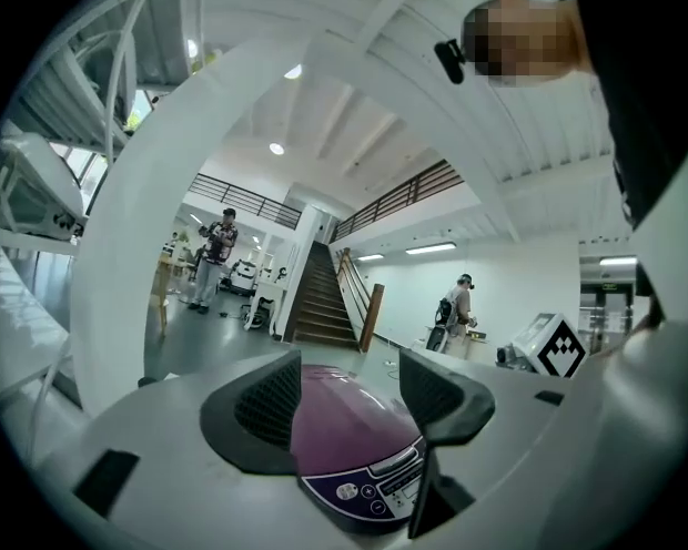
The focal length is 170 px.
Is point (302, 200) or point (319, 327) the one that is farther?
point (302, 200)

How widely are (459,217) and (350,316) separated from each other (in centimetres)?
292.3

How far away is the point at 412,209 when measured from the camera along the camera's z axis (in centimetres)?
277.1

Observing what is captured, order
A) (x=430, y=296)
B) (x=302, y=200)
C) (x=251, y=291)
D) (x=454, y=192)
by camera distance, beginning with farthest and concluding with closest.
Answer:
(x=302, y=200)
(x=251, y=291)
(x=430, y=296)
(x=454, y=192)

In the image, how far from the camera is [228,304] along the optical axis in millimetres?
3278

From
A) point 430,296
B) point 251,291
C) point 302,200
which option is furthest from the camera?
point 302,200

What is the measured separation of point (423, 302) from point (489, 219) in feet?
7.120

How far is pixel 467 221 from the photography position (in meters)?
2.362

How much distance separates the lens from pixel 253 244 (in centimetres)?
624.3

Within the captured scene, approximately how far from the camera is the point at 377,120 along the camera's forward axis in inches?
167.18

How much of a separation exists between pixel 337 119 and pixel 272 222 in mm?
4429

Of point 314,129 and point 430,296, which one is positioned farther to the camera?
point 314,129

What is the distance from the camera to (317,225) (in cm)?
256.0

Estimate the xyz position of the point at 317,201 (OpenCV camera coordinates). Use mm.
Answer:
(-1247, -3479, 7450)

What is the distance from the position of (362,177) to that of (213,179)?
244.66 inches

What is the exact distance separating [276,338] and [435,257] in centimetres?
361.9

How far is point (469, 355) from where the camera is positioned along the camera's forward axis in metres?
1.961

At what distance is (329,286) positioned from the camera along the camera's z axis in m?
4.352

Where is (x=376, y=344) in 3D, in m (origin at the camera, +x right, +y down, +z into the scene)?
(0.741, 1.598, 3.632)

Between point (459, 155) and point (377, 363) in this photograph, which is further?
point (377, 363)

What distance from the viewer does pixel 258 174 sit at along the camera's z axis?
5.746 metres

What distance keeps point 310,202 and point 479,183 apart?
24.178 feet

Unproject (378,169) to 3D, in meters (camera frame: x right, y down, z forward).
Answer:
(1.445, -4.488, 6.250)
